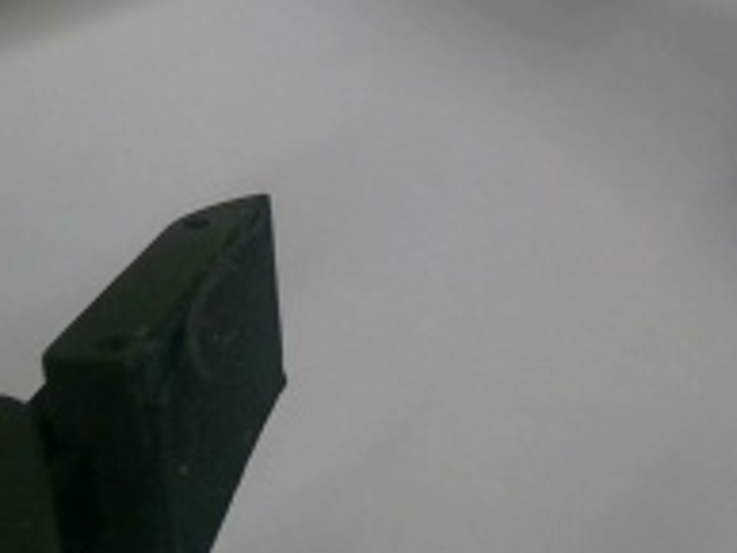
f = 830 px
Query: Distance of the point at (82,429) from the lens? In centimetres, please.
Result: The z-distance from the camera to the point at (82,429) is 7.3 centimetres.
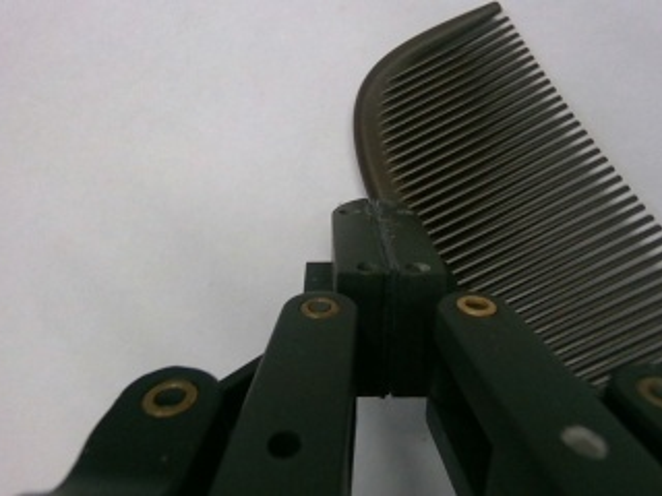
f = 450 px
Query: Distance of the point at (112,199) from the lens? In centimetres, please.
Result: The z-distance from the camera to the point at (112,199) is 13.3 centimetres.
